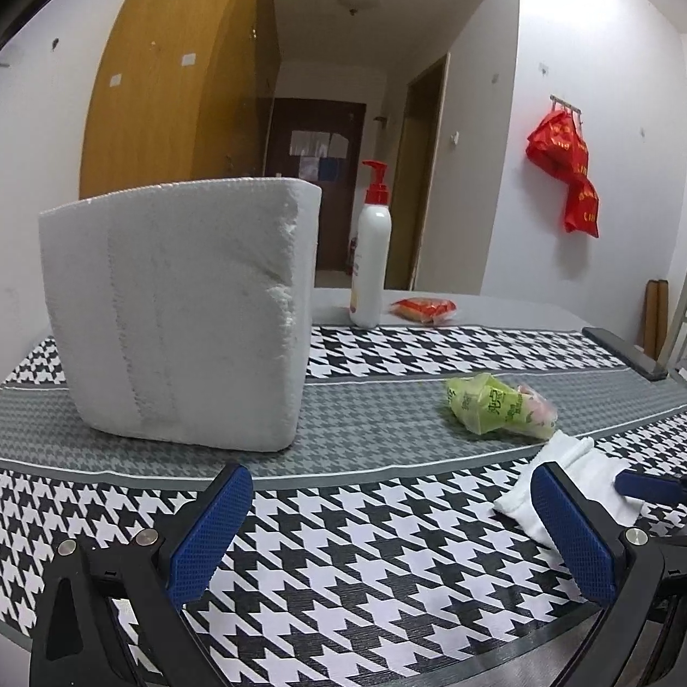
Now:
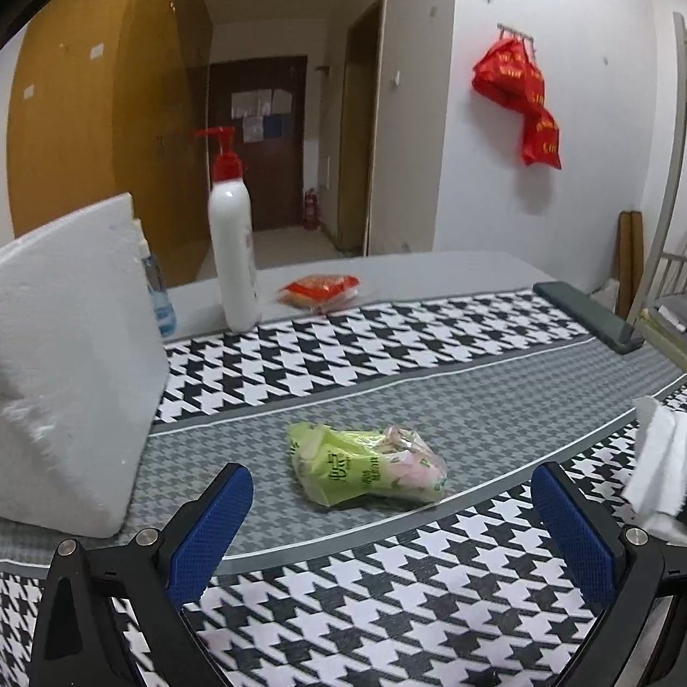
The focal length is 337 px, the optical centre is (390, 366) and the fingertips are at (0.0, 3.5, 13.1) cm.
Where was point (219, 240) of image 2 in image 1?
[368, 249]
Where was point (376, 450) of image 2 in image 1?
[519, 392]
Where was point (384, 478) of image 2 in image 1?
[523, 412]
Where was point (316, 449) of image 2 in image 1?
[480, 388]
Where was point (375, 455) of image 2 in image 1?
[518, 394]
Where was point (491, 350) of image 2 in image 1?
[559, 365]
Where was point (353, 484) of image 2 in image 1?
[501, 416]
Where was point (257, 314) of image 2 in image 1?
[377, 317]
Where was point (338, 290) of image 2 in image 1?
[443, 309]
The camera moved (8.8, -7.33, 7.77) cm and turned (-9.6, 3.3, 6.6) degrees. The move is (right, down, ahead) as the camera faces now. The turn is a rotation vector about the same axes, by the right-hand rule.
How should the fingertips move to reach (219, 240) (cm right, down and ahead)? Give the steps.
Match in image 1: (368, 249)
Lens distortion: too large to triangulate
Depth: about 25.6 cm
Right of the camera: about -15.2 cm
Down from the camera: about -11.2 cm
From the fingertips = (right, down, depth) - fingertips = (-15.2, -11.2, 25.6) - (0.0, 3.5, 13.1) = (-15.2, -14.7, 12.5) cm
Between the fingers? no
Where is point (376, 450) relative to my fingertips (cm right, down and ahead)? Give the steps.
Match in image 1: (519, 392)
Lens distortion: small
Corrected for the turn = (519, 392) rotated by (9.6, -3.3, -6.6) degrees = (497, 322)
Shift in y = 322 - 450 = -128 px
Pixels from centre = 322 - 366 = -44 px
Depth = (focal length * move down - pixels from centre * move ahead) / shift = (337 * (-7.33) - (-44) * 7.77) / (-128) = (-2470.21 - (-341.88)) / (-128) = -2128.33 / (-128) = 16.6 cm
Right of the camera = (x - centre x) * depth / focal length = (376 - 390) * 16.6 / 337 = -0.7 cm
Down from the camera = (y - centre y) * depth / focal length = (450 - 366) * 16.6 / 337 = 4.1 cm
From the fingertips = (right, down, depth) - fingertips = (-0.7, 4.1, 16.6) - (0.0, 3.5, 13.1) = (-0.7, 0.6, 3.5) cm
Between the fingers? no
